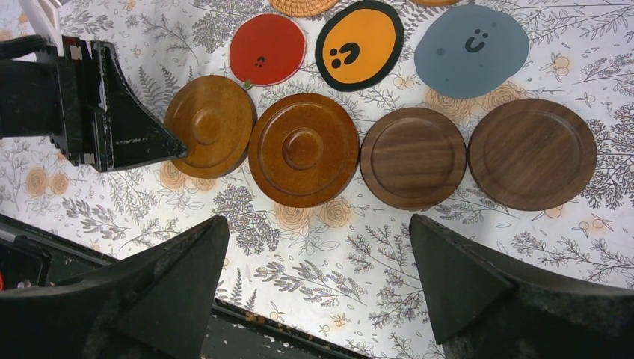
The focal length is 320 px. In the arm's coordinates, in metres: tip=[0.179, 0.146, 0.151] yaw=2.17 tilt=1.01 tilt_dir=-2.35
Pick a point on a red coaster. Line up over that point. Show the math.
Red coaster: pixel (267, 50)
Going straight down, the gripper lands at: (368, 220)
Gap right in the picture ≈ -0.101 m
Gap up in the picture ≈ 0.175 m
Picture right, in the arm's axes = (cos(yaw), sin(yaw)) = (cos(2.17), sin(2.17)) = (-0.564, 0.826)
Picture up, in the arm's axes = (-sin(yaw), cos(yaw)) = (-0.826, -0.564)
Move = gap right × picture right + gap up × picture up = -0.101 × (-0.564, 0.826) + 0.175 × (-0.826, -0.564) = (-0.088, -0.182) m
Goal = tip + move = (0.179, 0.146) + (-0.088, -0.182) = (0.091, -0.036) m
Length of the move = √((-0.088)² + (-0.182)²) = 0.202 m
Lined up to begin with (within 0.02 m)? 0.202 ≥ 0.02, so no
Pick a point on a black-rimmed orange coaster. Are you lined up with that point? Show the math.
Black-rimmed orange coaster: pixel (359, 39)
Going straight down, the gripper lands at: (368, 220)
Gap right in the picture ≈ -0.004 m
Gap up in the picture ≈ 0.171 m
Picture right, in the arm's axes = (cos(yaw), sin(yaw)) = (cos(2.17), sin(2.17)) = (-0.564, 0.826)
Picture up, in the arm's axes = (-sin(yaw), cos(yaw)) = (-0.826, -0.564)
Move = gap right × picture right + gap up × picture up = -0.004 × (-0.564, 0.826) + 0.171 × (-0.826, -0.564) = (-0.139, -0.100) m
Goal = tip + move = (0.179, 0.146) + (-0.139, -0.100) = (0.040, 0.046) m
Length of the move = √((-0.139)² + (-0.100)²) = 0.171 m
Lined up (within 0.02 m)? 0.171 ≥ 0.02, so no
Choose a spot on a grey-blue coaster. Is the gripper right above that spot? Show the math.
Grey-blue coaster: pixel (472, 48)
Going straight down, the gripper lands at: (368, 220)
Gap right in the picture ≈ 0.093 m
Gap up in the picture ≈ 0.147 m
Picture right, in the arm's axes = (cos(yaw), sin(yaw)) = (cos(2.17), sin(2.17)) = (-0.564, 0.826)
Picture up, in the arm's axes = (-sin(yaw), cos(yaw)) = (-0.826, -0.564)
Move = gap right × picture right + gap up × picture up = 0.093 × (-0.564, 0.826) + 0.147 × (-0.826, -0.564) = (-0.174, -0.006) m
Goal = tip + move = (0.179, 0.146) + (-0.174, -0.006) = (0.005, 0.140) m
Length of the move = √((-0.174)² + (-0.006)²) = 0.174 m
Lined up (within 0.02 m)? 0.174 ≥ 0.02, so no
